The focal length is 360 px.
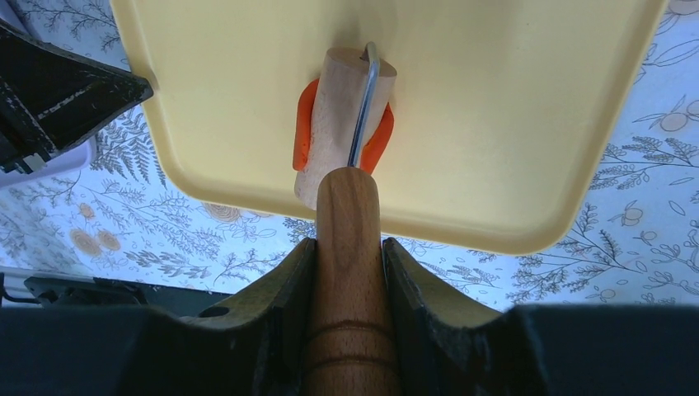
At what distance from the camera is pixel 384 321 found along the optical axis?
109 mm

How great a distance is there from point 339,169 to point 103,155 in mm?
274

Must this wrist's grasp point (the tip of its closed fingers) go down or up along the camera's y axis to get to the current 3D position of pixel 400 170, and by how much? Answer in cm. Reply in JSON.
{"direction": "up", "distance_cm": 4.0}

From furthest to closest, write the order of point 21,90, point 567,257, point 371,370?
point 567,257
point 21,90
point 371,370

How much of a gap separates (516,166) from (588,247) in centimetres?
8.1

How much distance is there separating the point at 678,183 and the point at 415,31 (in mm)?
178

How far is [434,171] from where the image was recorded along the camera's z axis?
242 mm

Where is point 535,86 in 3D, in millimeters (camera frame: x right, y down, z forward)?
(103, -65, 199)

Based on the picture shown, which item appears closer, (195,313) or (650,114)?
(650,114)

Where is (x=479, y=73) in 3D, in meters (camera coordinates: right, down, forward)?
(0.073, -0.074, 0.203)

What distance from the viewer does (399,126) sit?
9.15 inches

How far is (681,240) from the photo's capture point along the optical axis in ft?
0.735

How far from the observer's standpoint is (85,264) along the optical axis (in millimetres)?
430

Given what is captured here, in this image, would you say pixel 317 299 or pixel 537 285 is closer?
pixel 317 299

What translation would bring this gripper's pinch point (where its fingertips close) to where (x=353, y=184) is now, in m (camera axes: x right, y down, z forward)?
(0.001, -0.026, 0.005)

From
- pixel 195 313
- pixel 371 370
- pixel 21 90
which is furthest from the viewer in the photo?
pixel 195 313

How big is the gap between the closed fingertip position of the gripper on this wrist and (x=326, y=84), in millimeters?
91

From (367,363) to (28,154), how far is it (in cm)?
21.2

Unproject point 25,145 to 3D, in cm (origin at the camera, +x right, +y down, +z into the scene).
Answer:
(-17.8, -3.1, 19.2)

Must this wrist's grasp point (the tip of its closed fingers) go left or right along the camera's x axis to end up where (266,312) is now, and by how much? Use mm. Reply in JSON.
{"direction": "left", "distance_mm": 17}

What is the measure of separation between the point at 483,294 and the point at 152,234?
324 millimetres

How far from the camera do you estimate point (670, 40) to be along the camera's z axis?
6.86 inches

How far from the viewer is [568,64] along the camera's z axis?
18.9 cm

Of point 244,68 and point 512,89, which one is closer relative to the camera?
point 512,89

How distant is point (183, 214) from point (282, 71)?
0.180m

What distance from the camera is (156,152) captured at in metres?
0.289

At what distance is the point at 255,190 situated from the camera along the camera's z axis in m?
0.295
